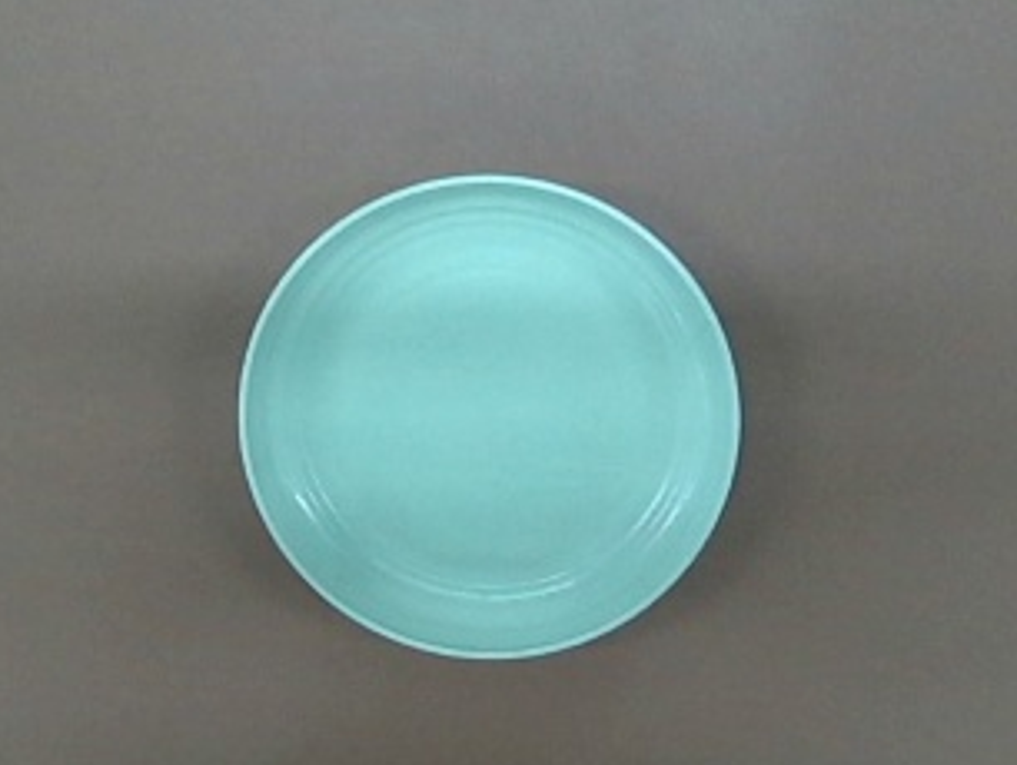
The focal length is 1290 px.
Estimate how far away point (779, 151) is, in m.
0.502
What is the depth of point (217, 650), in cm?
56.4
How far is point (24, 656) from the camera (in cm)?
57.1
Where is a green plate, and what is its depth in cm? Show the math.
Position in the image: (486, 384)
Edge pixels: (240, 417), (739, 417)
Apparent size = 739 - 240 = 499 px
Real size ~ 19.7 cm
Depth = focal length * real size / apparent size = 1290 * 19.7 / 499 = 50.9 cm
